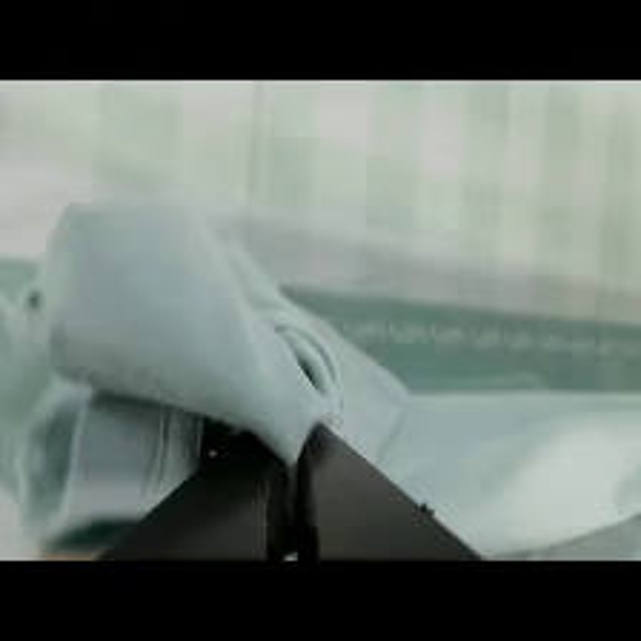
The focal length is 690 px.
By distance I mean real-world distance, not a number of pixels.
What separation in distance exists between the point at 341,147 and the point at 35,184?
6.62 inches

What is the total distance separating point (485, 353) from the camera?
1.490ft

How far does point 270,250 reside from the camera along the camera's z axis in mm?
360

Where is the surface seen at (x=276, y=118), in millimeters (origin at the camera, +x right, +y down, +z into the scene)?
(-12, -111, 359)

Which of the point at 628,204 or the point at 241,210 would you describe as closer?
the point at 241,210

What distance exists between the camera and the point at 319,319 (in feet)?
1.243

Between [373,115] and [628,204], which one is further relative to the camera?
[628,204]

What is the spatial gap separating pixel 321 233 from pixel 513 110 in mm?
183

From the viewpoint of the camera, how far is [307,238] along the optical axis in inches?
14.66

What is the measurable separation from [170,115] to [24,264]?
0.099 meters

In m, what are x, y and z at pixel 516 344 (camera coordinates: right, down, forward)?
(0.149, 0.009, 0.472)

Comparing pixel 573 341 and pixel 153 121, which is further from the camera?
pixel 573 341

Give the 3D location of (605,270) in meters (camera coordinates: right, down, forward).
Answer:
(0.235, -0.047, 0.527)

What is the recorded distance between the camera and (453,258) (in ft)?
1.427

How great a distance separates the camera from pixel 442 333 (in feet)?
1.416

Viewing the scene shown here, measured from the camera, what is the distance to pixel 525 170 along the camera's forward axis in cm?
47.1

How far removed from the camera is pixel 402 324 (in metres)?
0.413

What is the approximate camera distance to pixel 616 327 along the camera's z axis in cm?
53.9

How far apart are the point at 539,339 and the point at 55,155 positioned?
13.50 inches

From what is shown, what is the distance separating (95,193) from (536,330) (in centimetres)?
31.8

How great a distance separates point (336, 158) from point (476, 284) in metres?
0.133
